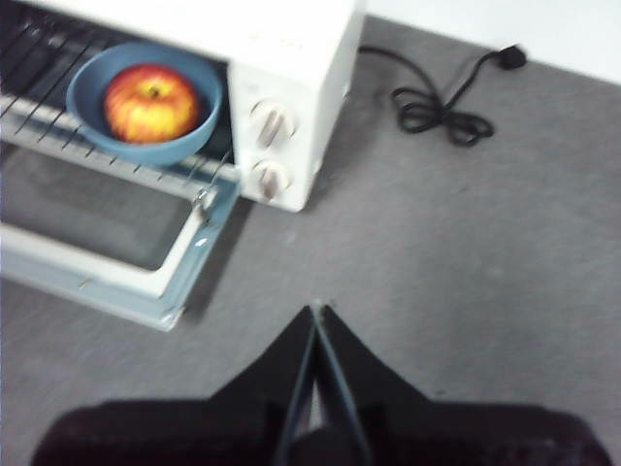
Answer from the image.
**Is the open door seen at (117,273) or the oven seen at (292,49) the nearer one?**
The oven.

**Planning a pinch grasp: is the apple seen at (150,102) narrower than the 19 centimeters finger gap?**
Yes.

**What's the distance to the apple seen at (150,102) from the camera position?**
35.7 centimeters.

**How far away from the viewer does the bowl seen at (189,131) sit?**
37.7 centimeters.

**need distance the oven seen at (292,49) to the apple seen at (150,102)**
12.8 centimeters.

